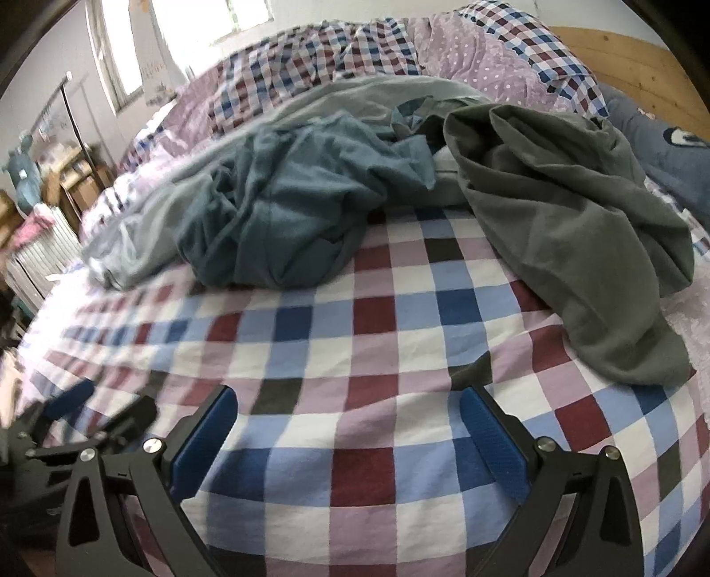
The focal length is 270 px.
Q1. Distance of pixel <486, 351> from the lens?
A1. Pixel <486, 351> sits about 13.0 centimetres away.

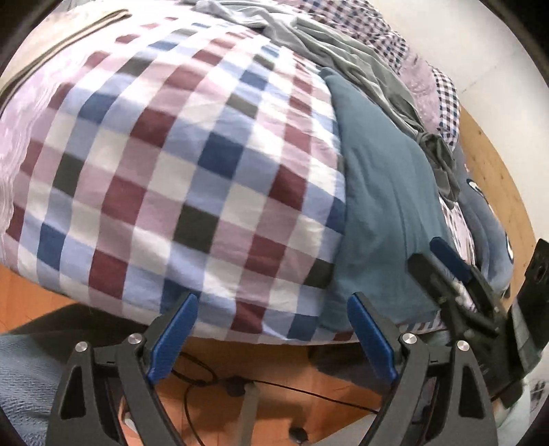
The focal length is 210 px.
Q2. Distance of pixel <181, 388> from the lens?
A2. Pixel <181, 388> sits about 42.1 centimetres away.

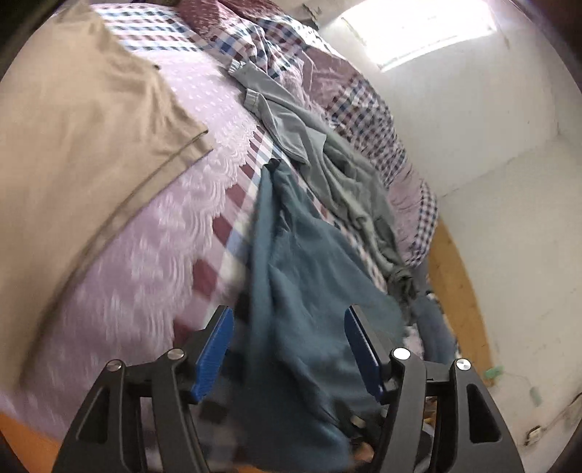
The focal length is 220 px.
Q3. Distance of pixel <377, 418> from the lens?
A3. Pixel <377, 418> sits about 13.1 centimetres away.

